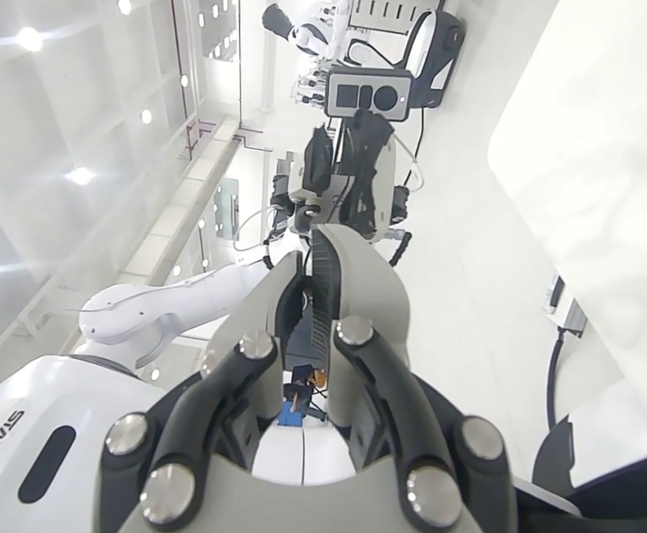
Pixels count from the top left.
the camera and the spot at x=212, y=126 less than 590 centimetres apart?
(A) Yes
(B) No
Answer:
(B)
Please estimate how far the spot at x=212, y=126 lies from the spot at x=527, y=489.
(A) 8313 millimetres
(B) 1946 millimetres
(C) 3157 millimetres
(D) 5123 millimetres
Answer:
(A)
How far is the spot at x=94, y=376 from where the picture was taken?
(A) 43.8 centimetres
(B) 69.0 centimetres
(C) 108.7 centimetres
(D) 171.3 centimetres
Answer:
(A)
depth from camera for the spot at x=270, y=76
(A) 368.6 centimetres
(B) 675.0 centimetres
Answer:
(B)
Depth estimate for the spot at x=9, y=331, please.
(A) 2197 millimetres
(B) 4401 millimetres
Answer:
(B)
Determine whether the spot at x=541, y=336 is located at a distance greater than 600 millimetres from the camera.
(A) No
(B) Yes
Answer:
(B)
